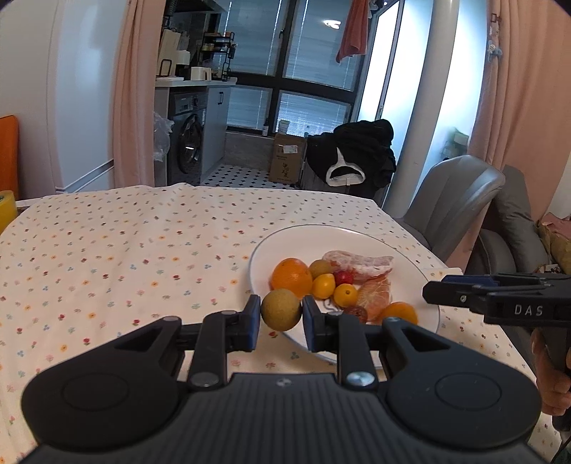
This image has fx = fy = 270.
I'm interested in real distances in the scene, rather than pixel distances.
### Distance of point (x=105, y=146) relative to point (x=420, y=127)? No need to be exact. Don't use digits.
one hundred forty-two centimetres

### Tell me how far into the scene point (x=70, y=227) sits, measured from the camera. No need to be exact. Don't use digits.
thirty centimetres

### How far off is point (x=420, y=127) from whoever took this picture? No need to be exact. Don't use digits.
one hundred seven centimetres

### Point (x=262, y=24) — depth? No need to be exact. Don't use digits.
two hundred six centimetres

